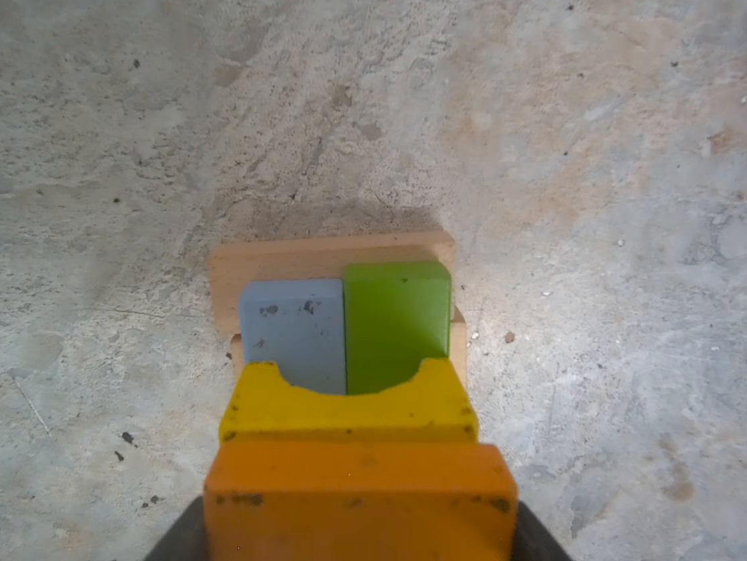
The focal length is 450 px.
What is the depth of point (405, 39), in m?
0.133
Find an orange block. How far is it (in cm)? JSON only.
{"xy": [358, 527], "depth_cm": 8.2}
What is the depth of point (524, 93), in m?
0.137
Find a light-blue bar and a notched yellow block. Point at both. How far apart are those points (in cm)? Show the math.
Light-blue bar: pixel (294, 331), depth ≈ 12.4 cm
Notched yellow block: pixel (348, 414), depth ≈ 10.0 cm
Difference across the image ≈ 2.1 cm
Depth difference = 12.4 - 10.0 = 2.4 cm
Distance = √(difference across the image² + depth difference²) = √(2.1² + 2.4²) = 3.2 cm
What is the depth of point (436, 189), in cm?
14.4
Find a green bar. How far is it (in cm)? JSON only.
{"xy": [396, 317], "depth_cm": 12.3}
